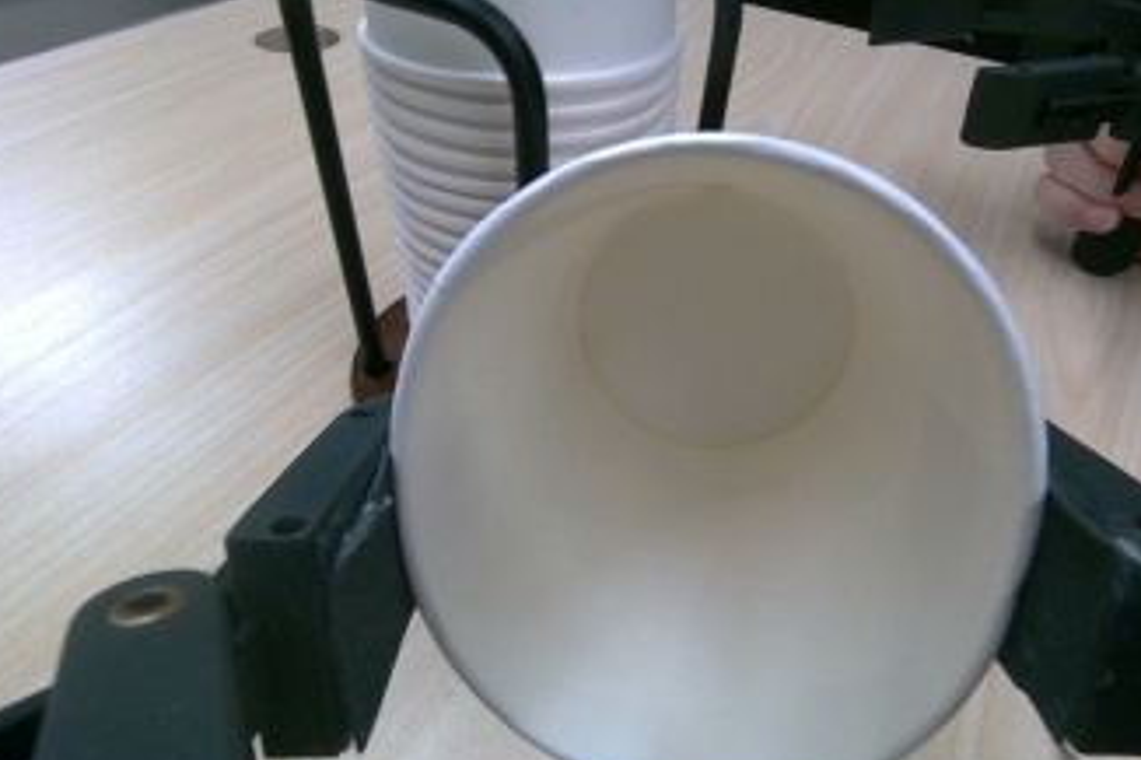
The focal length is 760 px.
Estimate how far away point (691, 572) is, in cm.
10.1
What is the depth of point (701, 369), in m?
0.134
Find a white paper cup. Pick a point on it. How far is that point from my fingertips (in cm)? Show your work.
Where the fingertips would meet: at (670, 440), depth ≈ 11.4 cm
White paper cup: at (715, 436), depth ≈ 14.0 cm
Ahead = object depth - fingertip depth = 14.0 - 11.4 = 2.6 cm
Right of the fingertips ≈ 1.1 cm
Down from the fingertips ≈ 0.1 cm
Straight-line distance = √(ahead² + right² + down²) = √(2.6² + 1.1² + 0.1²) = 2.8 cm
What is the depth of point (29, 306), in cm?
25.8
